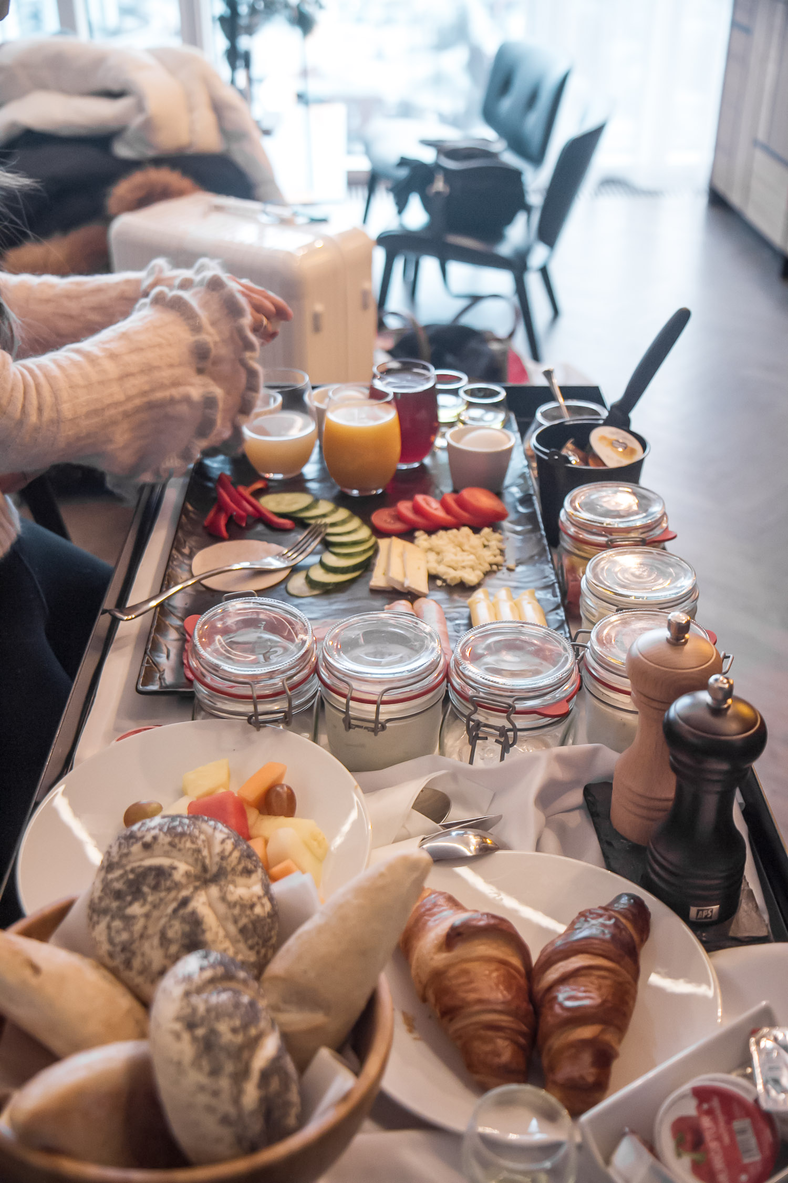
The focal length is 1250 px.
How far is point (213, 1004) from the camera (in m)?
0.55
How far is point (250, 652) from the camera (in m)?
0.92
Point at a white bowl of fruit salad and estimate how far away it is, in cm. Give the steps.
Position in the image: (201, 788)
Edge pixels: (31, 821), (359, 791)
Size in pixels = √((359 − 31)² + (821 − 791)²) = 329 px
Physical size ≈ 22.2 cm
Distance = focal length × physical size / size in pixels = 1250 × 22.2 / 329 = 84.3 cm
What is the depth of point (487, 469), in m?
1.30
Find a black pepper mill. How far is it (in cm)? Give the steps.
Position in the image: (705, 805)
Edge pixels: (691, 923), (719, 674)
Size in pixels = √((719 − 691)² + (923 − 674)²) = 251 px
Physical size ≈ 14.8 cm
Distance = focal length × physical size / size in pixels = 1250 × 14.8 / 251 = 73.7 cm
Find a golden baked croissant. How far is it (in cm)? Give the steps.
Position in the image: (589, 999)
Edge pixels: (562, 1103), (617, 897)
Size in pixels = √((617 − 562)² + (1103 − 897)²) = 213 px
Physical size ≈ 11.6 cm
Distance = focal length × physical size / size in pixels = 1250 × 11.6 / 213 = 68.1 cm
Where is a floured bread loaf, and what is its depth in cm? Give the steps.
Position in the image: (221, 1061)
Edge pixels: (193, 955), (245, 1153)
Size in pixels = √((245 − 193)² + (1153 − 955)²) = 205 px
Physical size ≈ 8.9 cm
Distance = focal length × physical size / size in pixels = 1250 × 8.9 / 205 = 54.3 cm
